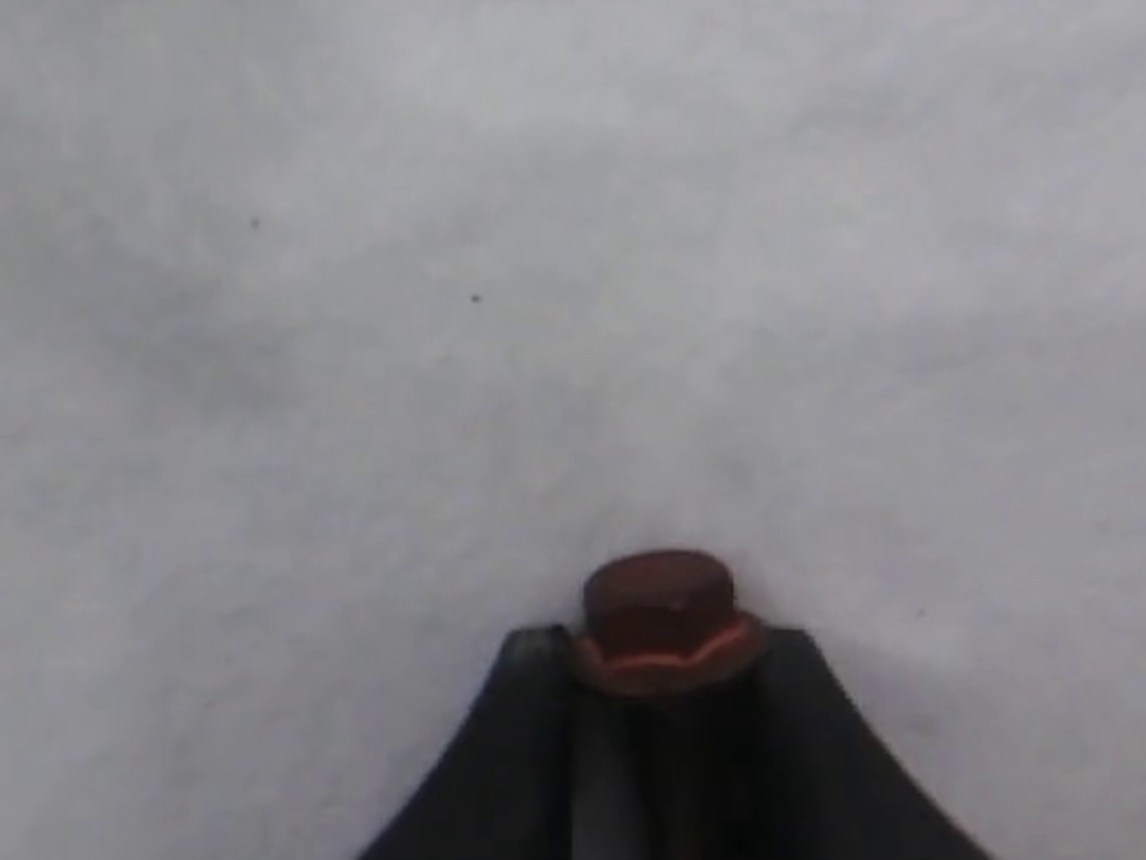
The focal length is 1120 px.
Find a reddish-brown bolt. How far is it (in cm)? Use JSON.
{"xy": [658, 607], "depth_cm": 10.3}
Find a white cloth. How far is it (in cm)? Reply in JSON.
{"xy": [596, 208], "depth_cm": 10.8}
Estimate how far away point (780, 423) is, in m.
0.111
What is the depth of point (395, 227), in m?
0.108
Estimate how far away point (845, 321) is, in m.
0.110
